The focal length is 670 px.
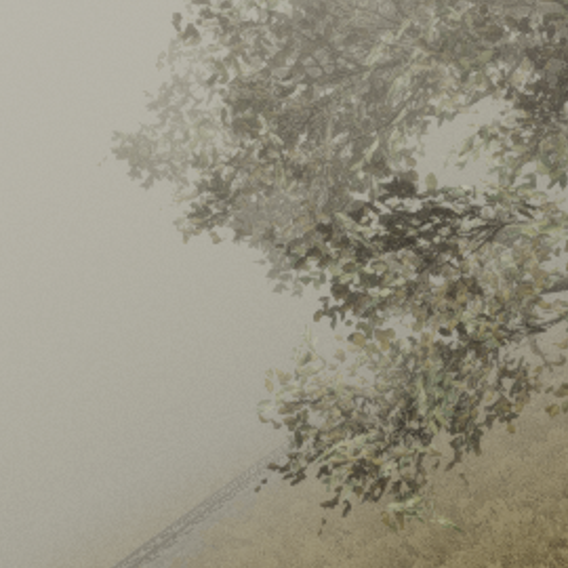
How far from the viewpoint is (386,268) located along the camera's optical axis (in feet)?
25.3

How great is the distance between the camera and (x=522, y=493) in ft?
38.1

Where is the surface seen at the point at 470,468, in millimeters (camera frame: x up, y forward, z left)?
(-4121, 15120, -3961)

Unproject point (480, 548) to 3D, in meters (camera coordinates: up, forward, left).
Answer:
(-3.86, 9.79, -2.80)

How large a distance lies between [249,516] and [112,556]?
26.0 feet

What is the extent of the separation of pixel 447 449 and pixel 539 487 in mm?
5725

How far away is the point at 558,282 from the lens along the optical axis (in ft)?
34.6

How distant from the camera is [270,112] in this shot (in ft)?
24.9

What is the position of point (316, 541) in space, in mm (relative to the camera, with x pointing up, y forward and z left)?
(-5448, 13728, -686)

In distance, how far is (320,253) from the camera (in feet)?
24.1

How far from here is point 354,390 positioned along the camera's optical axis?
9.87 metres

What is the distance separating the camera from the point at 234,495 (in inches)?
987
